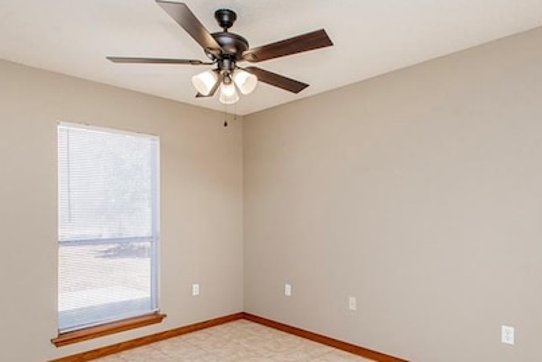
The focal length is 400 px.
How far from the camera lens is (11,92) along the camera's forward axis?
324cm

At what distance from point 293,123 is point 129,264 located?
2.23m

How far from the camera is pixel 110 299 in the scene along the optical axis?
374 cm

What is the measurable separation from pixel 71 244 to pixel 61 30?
177 cm

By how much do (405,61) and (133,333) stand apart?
3.47 metres

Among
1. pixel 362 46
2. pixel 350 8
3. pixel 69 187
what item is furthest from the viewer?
pixel 69 187

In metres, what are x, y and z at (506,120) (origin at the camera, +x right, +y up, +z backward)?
(1.63, 0.41, -2.78)

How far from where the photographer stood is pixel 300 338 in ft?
13.1

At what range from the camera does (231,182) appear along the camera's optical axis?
479 centimetres

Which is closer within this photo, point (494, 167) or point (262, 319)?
point (494, 167)

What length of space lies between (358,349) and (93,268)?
256cm

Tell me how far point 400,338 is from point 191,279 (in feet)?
7.40

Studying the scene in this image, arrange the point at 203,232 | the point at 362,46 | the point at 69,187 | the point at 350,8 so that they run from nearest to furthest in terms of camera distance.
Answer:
1. the point at 350,8
2. the point at 362,46
3. the point at 69,187
4. the point at 203,232

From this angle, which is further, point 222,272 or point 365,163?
point 222,272

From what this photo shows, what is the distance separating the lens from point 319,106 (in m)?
4.08

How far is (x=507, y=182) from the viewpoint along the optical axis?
2.74 m

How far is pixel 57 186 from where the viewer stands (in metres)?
3.42

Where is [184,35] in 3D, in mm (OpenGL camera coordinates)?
(-572, 955, -2754)

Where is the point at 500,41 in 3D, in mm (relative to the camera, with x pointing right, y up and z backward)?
(1599, 959, -2837)

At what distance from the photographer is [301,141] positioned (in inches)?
166

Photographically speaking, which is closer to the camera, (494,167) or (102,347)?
(494,167)

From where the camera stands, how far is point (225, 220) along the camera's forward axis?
469 cm

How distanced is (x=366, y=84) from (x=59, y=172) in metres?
2.81
